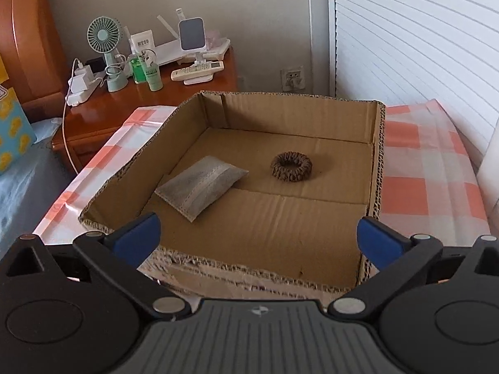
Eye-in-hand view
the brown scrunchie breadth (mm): 47
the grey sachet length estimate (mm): 77
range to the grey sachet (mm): 323
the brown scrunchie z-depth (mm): 352
